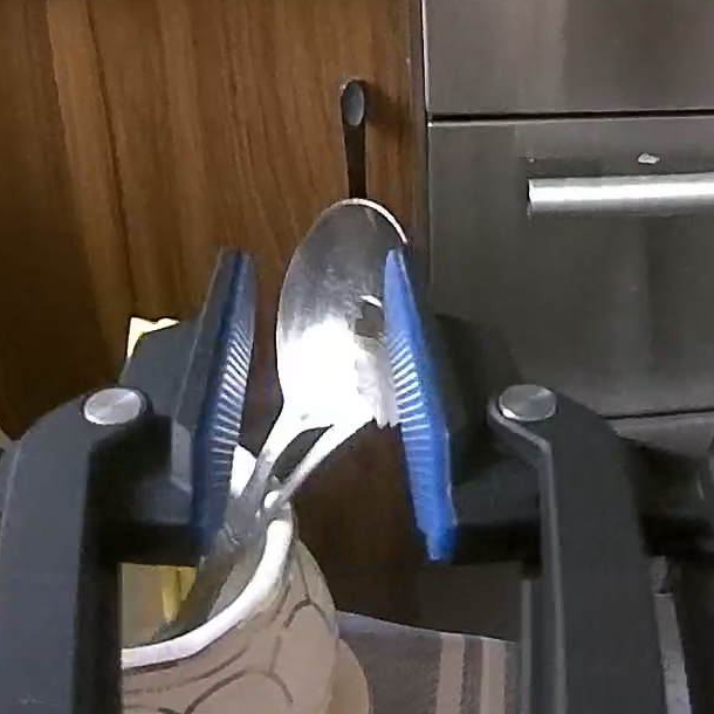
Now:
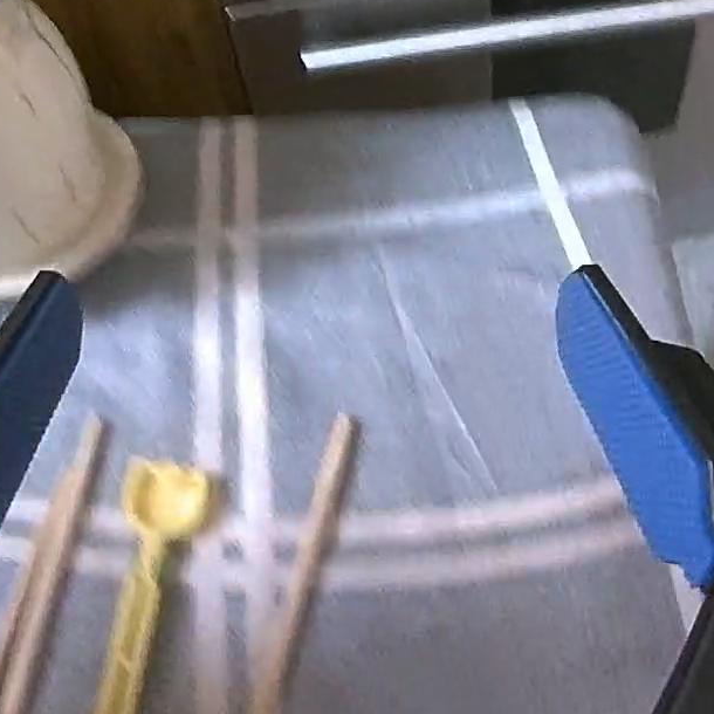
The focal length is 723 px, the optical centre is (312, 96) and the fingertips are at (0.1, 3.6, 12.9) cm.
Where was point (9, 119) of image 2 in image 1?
[248, 703]
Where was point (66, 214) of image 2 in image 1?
out of view
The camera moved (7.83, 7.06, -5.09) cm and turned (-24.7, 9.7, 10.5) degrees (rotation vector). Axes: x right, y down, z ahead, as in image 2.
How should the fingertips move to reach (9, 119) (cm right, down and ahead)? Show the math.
Same point in image 1: (248, 703)
Lens distortion: too large to triangulate
Depth by eye ≈ 21.3 cm
Right of the camera ≈ -9.5 cm
Down from the camera ≈ 0.7 cm
From the fingertips = (right, down, depth) - fingertips = (-9.5, 0.7, 21.3) - (0.1, 3.6, 12.9) = (-9.6, -2.9, 8.4) cm
Between the fingers? no
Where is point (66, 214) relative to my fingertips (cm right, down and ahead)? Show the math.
Same point in image 1: out of view, so can't triangulate
Depth by eye ≈ 24.4 cm
Right of the camera ≈ -8.8 cm
Down from the camera ≈ 4.2 cm
From the fingertips = (right, down, depth) - fingertips = (-8.8, 4.2, 24.4) - (0.1, 3.6, 12.9) = (-8.9, 0.6, 11.5) cm
Between the fingers? no
